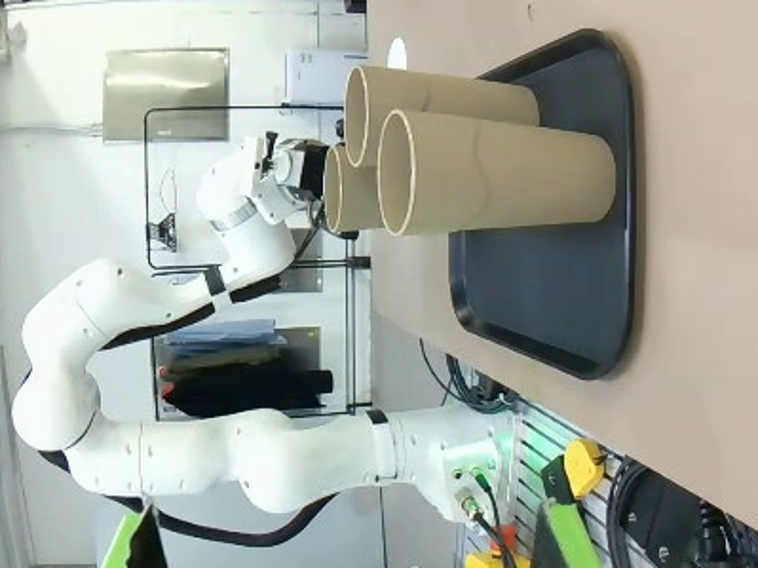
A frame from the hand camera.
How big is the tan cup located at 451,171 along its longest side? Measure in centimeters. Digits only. 17.2
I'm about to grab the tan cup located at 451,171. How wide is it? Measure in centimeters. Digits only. 7.1
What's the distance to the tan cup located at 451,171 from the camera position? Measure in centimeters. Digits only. 42.4
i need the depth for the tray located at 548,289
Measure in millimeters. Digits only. 572
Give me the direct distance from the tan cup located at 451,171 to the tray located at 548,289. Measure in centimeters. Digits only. 19.4
